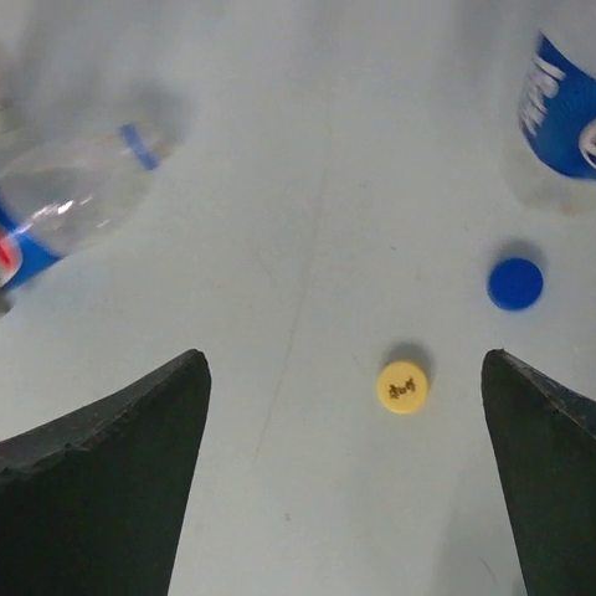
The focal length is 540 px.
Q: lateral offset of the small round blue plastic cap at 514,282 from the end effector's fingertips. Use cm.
The lateral move that lines the hand up with the small round blue plastic cap at 514,282 is 9.5 centimetres right.
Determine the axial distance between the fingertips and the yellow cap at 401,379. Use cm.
In the gripper's forward direction, the gap from the tips to the yellow cap at 401,379 measures 7.5 centimetres.
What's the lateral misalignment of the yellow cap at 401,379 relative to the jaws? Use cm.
The lateral shift required before the jaws line up with the yellow cap at 401,379 is 3.2 centimetres right.
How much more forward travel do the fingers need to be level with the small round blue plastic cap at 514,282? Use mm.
The remaining forward travel before the fingers are even with the small round blue plastic cap at 514,282 is 116 millimetres.
